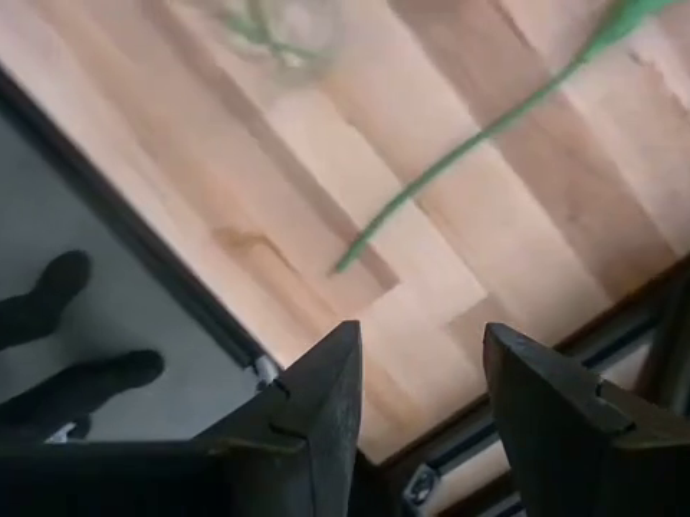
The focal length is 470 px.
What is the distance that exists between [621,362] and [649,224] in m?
0.078

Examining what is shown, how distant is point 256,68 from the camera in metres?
0.254

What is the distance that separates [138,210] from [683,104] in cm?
30.7

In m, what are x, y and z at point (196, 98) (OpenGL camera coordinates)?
(-0.081, 0.088, -0.263)

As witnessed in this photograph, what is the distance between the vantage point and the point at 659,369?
19.5cm

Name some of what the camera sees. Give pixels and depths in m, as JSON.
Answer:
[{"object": "long green stem", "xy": [476, 137], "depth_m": 0.245}]

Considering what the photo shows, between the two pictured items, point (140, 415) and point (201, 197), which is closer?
point (201, 197)

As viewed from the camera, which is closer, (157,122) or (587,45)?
(587,45)

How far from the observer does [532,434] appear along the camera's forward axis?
7.6 centimetres

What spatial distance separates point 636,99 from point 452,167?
10.1 centimetres

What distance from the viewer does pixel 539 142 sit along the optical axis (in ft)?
0.789

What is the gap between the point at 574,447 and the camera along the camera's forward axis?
63mm

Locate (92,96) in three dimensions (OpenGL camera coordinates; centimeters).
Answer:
(-14.1, 9.1, -27.2)

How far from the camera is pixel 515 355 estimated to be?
0.082 m

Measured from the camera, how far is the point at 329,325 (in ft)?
0.934

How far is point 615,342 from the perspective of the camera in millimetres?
243

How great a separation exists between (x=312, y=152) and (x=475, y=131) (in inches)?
3.52

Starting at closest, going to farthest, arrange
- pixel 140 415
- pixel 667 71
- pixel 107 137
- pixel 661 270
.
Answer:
pixel 667 71
pixel 661 270
pixel 107 137
pixel 140 415
